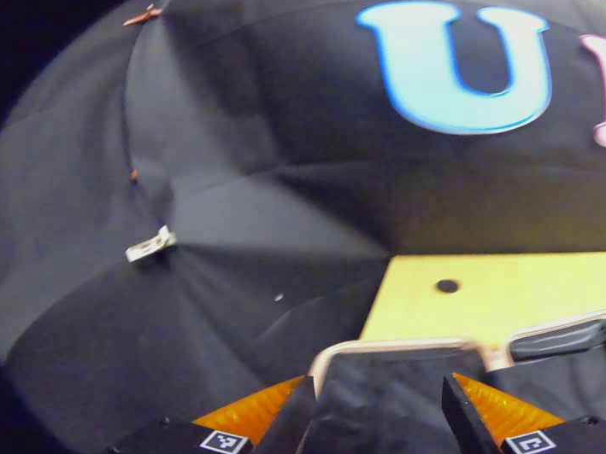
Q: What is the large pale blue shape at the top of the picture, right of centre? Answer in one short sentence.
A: It is a letter U.
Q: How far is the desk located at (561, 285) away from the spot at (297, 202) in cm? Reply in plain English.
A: About 61.6 cm.
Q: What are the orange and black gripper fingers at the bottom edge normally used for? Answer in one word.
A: Grasping
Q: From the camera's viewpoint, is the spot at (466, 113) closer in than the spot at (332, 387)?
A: Nope.
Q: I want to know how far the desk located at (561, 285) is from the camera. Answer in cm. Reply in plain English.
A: I'd say 36.6 cm.
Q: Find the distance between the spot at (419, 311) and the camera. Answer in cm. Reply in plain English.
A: Close to 45.7 cm.
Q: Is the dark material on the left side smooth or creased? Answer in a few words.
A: Creased, with visible folds
